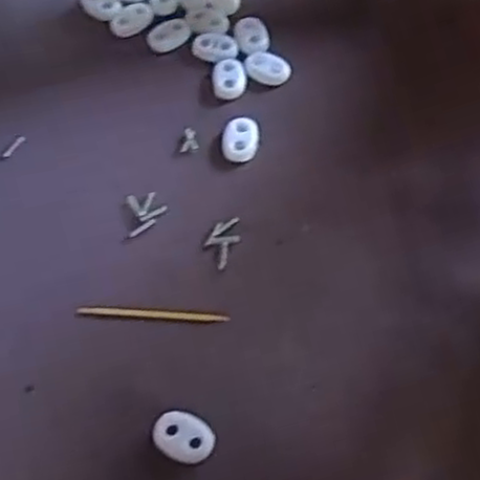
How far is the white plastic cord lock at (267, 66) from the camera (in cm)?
38.3
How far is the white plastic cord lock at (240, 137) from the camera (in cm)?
36.0
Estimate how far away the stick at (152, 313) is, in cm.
31.6
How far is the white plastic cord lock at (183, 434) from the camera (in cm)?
28.8
